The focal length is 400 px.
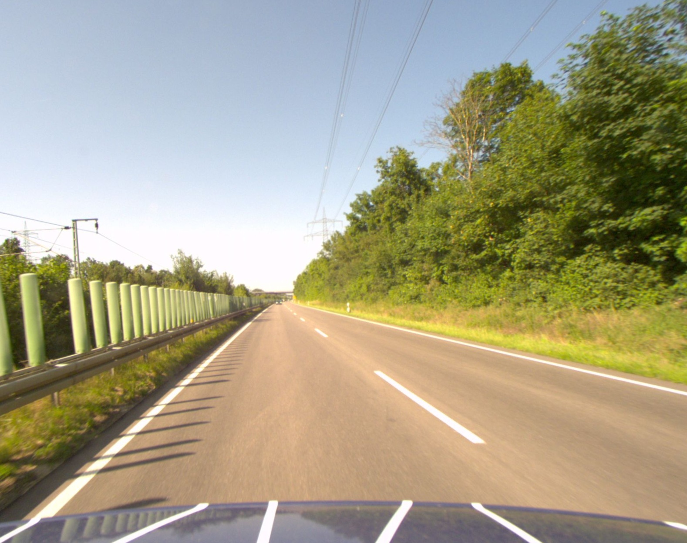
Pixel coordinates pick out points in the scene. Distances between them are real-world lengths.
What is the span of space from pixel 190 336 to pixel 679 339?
1268cm

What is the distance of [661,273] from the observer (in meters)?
13.0

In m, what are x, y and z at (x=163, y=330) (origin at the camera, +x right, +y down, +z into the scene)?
(-5.06, 1.62, 10.21)

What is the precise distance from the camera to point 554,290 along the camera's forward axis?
53.1 ft

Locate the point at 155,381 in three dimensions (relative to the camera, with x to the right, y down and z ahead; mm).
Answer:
(-3815, 2205, 7301)

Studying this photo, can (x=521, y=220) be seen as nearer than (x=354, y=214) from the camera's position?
Yes

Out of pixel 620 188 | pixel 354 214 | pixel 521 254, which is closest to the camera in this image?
pixel 620 188

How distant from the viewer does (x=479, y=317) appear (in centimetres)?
1855

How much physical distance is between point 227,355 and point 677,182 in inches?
496

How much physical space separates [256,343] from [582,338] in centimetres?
1010

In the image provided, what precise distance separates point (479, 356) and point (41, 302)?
11169 mm

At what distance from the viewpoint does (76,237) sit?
73.6ft

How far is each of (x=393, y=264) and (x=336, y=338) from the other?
19.6m

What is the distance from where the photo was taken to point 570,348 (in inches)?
468

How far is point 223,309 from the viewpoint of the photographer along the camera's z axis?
22498 mm

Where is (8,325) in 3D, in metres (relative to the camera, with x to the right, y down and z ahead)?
(-6.69, 1.05, 6.77)

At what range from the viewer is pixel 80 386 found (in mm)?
4875

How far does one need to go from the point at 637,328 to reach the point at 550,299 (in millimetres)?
3582

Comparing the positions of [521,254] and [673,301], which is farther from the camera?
[521,254]

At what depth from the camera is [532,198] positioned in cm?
1672

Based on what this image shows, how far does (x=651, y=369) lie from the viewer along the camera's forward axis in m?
8.48

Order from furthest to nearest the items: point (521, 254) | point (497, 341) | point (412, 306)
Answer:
point (412, 306), point (521, 254), point (497, 341)

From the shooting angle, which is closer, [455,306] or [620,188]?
[620,188]
